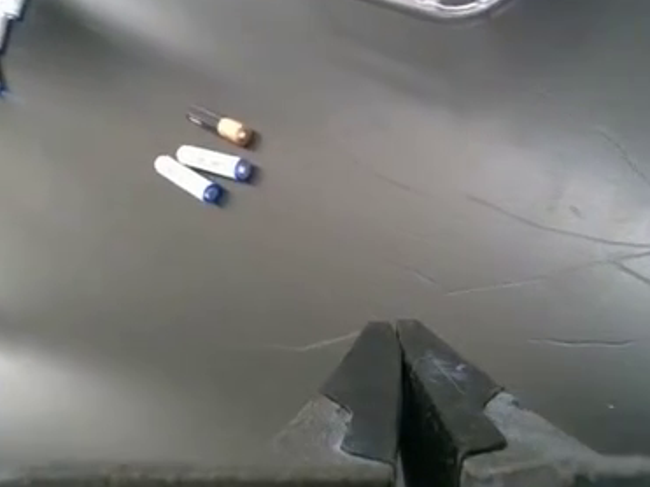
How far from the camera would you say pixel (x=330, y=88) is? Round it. 0.27 metres
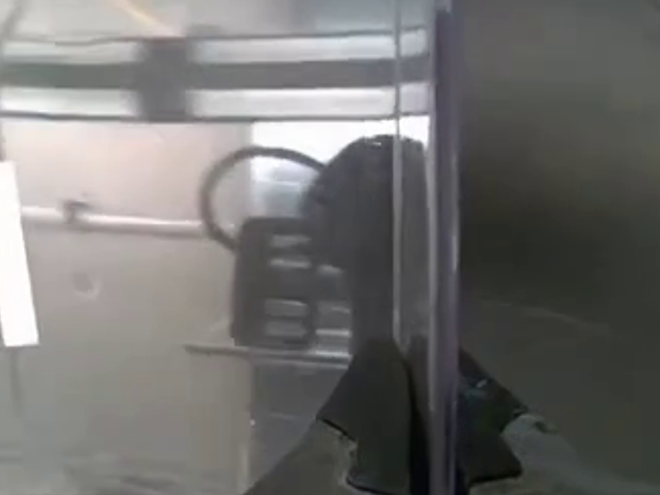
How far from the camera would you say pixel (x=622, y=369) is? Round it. 0.18 metres
